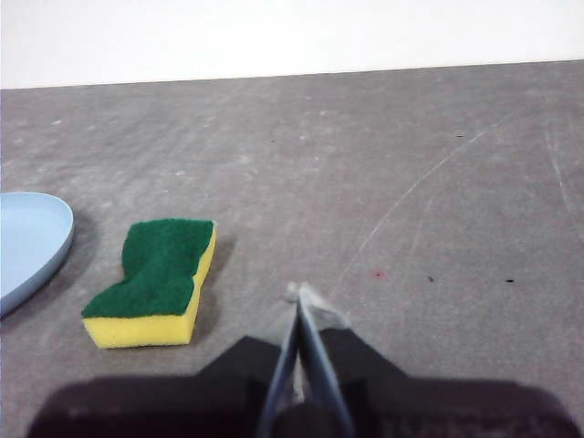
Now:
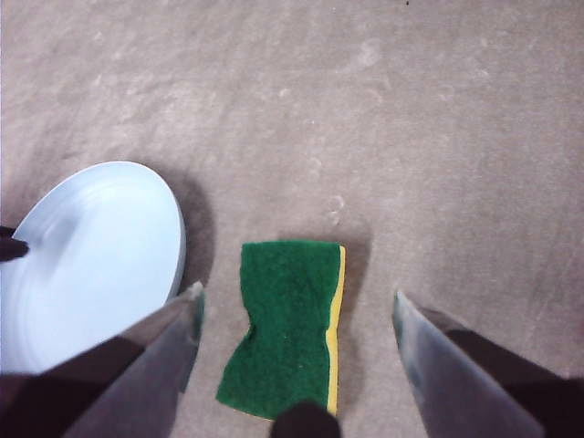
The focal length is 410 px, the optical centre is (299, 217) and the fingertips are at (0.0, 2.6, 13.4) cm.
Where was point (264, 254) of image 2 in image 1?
[151, 225]
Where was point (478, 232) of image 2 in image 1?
[309, 234]
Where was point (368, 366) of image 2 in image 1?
[223, 309]
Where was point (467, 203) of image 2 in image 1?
[302, 222]
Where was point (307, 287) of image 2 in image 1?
[183, 244]
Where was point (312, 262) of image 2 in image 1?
[190, 229]
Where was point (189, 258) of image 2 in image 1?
[68, 260]
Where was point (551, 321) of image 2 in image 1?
[353, 271]
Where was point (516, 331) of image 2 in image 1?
[332, 278]
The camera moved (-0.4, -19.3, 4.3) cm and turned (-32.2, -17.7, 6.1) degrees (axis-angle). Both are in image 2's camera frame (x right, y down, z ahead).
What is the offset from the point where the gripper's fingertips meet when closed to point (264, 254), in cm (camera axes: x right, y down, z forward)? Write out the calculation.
In image 1: (151, 225)
Lens distortion: small
Without the rotation = (151, 225) rotated by (32.2, 17.7, -6.1) degrees = (264, -12)
Shift in y = -12 − 254 = -266 px
Pixels from centre = -12 − 217 = -229 px
Depth = (focal length × move down − pixels from centre × move ahead) ÷ shift = (410 × (-19.3) − (-229) × 4.3) ÷ (-266) = (-7913 − (-984.7)) ÷ (-266) = -6928.3 ÷ (-266) = 26.0 cm
Right of the camera = (x − centre x) × depth ÷ focal length = (264 − 299) × 26.0 ÷ 410 = -2.2 cm
Down from the camera = (y − centre y) × depth ÷ focal length = (254 − 217) × 26.0 ÷ 410 = 2.3 cm
Offset = (right, down, depth) − fingertips = (-2.2, 2.3, 26.0) − (0.0, 2.6, 13.4) = (-2.2, -0.3, 12.6) cm
Between the fingers? no
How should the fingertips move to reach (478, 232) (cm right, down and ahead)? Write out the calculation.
In image 1: (309, 234)
Lens distortion: small
Without the rotation = (309, 234) rotated by (32.2, 17.7, -6.1) degrees = (445, -37)
Shift in y = -37 − 232 = -269 px
Pixels from centre = -37 − 217 = -254 px
Depth = (focal length × move down − pixels from centre × move ahead) ÷ shift = (410 × (-19.3) − (-254) × 4.3) ÷ (-269) = (-7913 − (-1092.2)) ÷ (-269) = -6820.8 ÷ (-269) = 25.4 cm
Right of the camera = (x − centre x) × depth ÷ focal length = (478 − 299) × 25.4 ÷ 410 = 11.1 cm
Down from the camera = (y − centre y) × depth ÷ focal length = (232 − 217) × 25.4 ÷ 410 = 0.9 cm
Offset = (right, down, depth) − fingertips = (11.1, 0.9, 25.4) − (0.0, 2.6, 13.4) = (11.1, -1.7, 12.0) cm
Between the fingers? no
